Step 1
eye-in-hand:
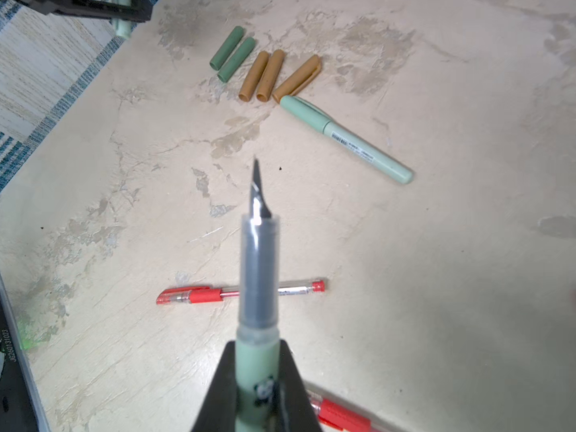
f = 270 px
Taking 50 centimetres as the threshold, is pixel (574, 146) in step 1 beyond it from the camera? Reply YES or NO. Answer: NO
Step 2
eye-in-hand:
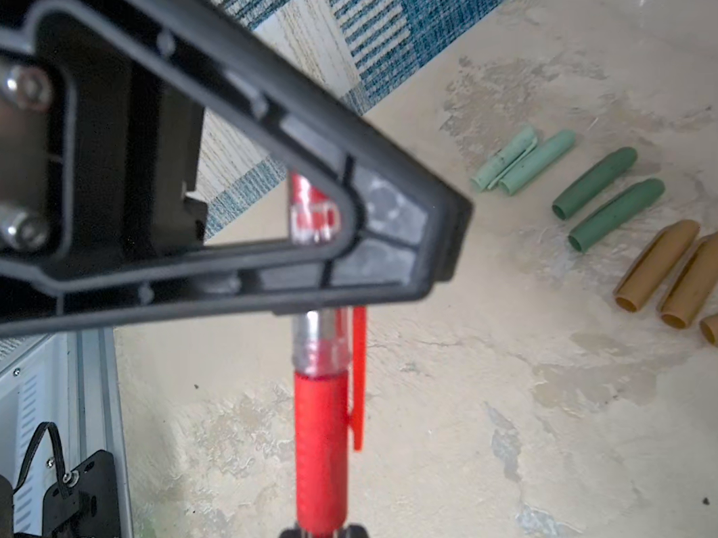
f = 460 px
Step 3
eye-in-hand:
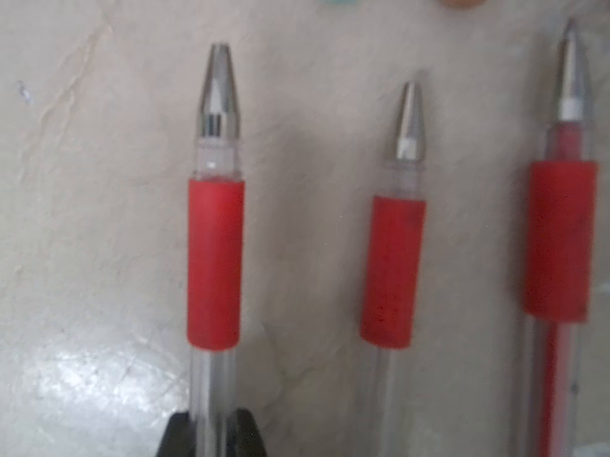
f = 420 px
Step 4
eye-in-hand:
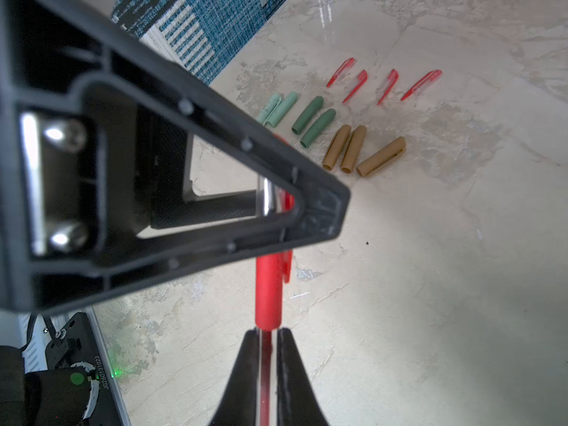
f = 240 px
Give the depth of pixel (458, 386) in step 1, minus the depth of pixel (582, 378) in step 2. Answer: -8.4 centimetres
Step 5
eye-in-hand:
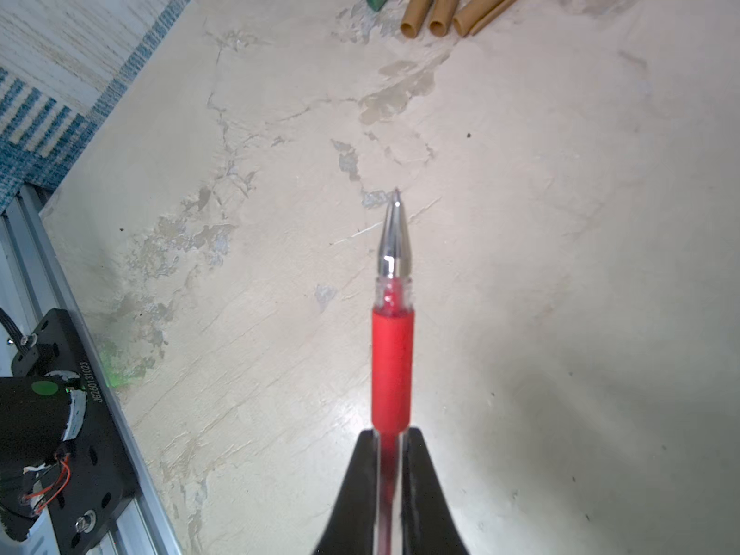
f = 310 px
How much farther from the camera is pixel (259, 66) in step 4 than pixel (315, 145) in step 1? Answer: 16.4 centimetres
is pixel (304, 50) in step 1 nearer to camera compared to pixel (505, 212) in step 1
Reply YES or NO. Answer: NO
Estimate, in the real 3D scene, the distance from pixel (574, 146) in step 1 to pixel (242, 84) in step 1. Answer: 27.9 centimetres
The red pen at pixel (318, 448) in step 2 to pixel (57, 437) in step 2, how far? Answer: 39.3 centimetres
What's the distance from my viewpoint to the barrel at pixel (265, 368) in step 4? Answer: 8.5 centimetres
